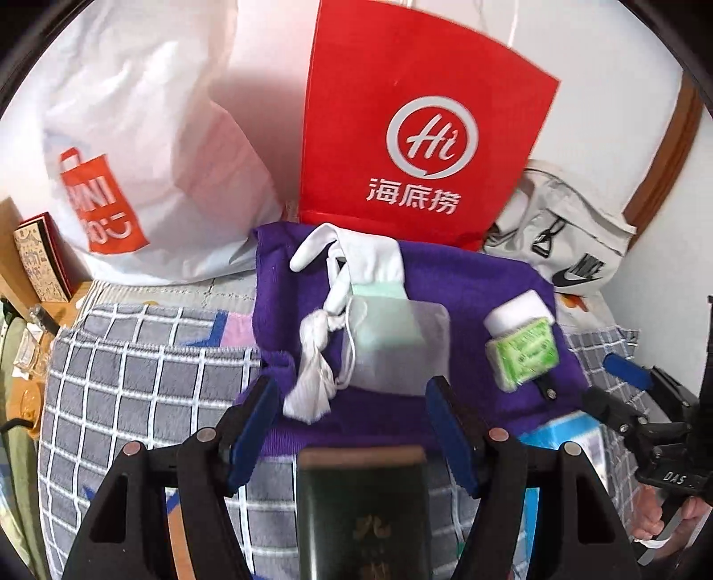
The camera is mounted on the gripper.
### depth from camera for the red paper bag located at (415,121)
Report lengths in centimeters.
18.8

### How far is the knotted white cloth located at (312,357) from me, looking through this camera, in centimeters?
21.5

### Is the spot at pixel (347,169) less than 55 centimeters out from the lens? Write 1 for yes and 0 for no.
1

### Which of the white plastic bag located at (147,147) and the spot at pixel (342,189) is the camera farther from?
spot at pixel (342,189)

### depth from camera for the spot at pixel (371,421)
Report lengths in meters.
0.208

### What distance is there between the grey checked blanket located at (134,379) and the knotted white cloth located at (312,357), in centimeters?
17.1

